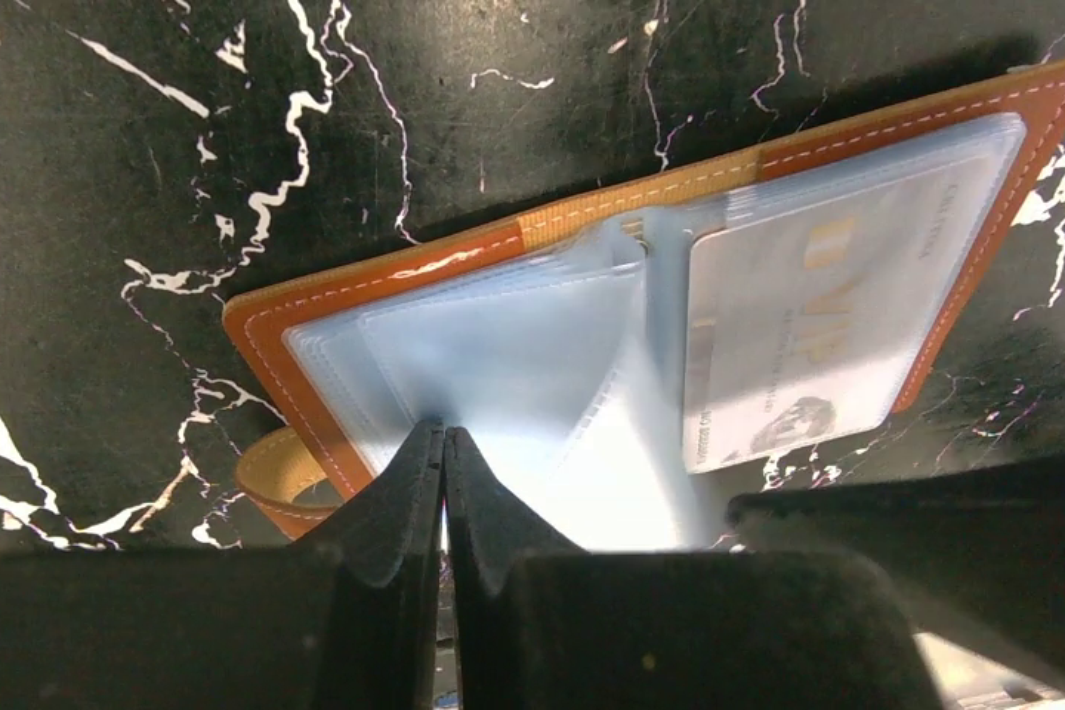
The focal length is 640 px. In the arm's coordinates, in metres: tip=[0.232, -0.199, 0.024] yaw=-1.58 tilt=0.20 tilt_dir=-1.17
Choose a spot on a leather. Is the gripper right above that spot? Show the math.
Leather: at (1040, 92)
Where the gripper would land: (435, 412)
Offset right in the picture: about 0.105 m
Offset up in the picture: about 0.074 m
Picture right, in the arm's axes = (cos(yaw), sin(yaw)) = (cos(-1.58), sin(-1.58)) = (-0.009, -1.000)
Picture up, in the arm's axes = (-sin(yaw), cos(yaw)) = (1.000, -0.009)
Move = offset right * picture right + offset up * picture up = 0.105 * (-0.009, -1.000) + 0.074 * (1.000, -0.009) = (0.073, -0.106) m
New position = tip + move = (0.232, -0.199) + (0.073, -0.106) = (0.305, -0.305) m
Distance to move = sqrt(0.073^2 + (-0.106)^2) = 0.129 m
Lined up (within 0.02 m)? 0.129 >= 0.02, so no
